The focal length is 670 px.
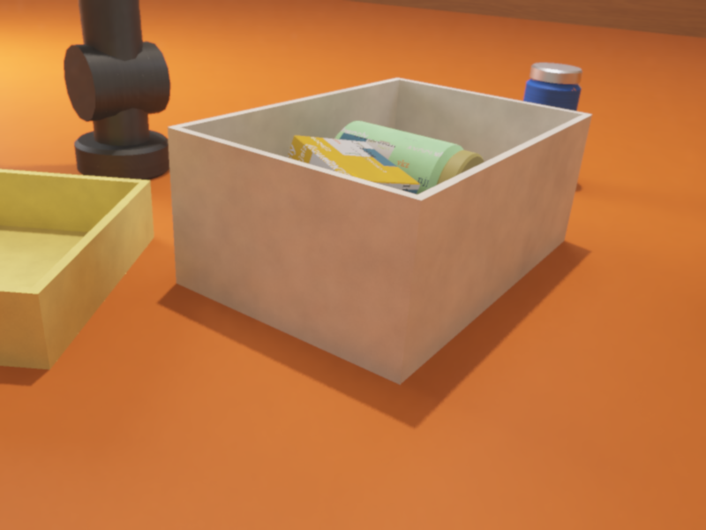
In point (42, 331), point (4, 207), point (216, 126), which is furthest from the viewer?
point (4, 207)

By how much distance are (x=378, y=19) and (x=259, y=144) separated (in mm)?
1989

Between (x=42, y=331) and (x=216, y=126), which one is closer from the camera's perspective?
(x=42, y=331)

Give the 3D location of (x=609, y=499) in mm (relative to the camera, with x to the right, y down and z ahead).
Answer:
(128, 117, 335)

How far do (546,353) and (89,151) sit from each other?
19.48 inches

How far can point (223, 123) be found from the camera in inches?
19.37

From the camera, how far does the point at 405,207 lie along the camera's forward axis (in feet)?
1.200

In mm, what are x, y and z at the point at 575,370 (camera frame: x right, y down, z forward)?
(145, 69, 437)

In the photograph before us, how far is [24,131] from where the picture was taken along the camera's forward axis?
84.6 cm

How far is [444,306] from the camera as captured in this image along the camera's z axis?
43.2cm

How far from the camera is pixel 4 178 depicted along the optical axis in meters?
0.558

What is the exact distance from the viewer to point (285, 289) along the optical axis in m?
0.442

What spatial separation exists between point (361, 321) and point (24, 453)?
0.196 metres

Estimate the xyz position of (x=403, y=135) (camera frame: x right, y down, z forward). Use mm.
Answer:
(41, -104, 539)

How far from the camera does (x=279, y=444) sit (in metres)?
0.355

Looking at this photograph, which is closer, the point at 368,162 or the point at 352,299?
the point at 352,299

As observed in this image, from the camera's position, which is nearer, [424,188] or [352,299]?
[352,299]

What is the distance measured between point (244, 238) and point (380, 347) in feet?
0.393

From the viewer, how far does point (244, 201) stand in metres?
0.437

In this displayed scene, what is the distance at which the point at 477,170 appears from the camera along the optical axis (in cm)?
41.3

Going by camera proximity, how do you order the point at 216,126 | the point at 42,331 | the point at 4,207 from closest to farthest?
the point at 42,331, the point at 216,126, the point at 4,207

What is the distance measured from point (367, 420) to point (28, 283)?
27.7 cm

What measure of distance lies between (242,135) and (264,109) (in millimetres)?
30
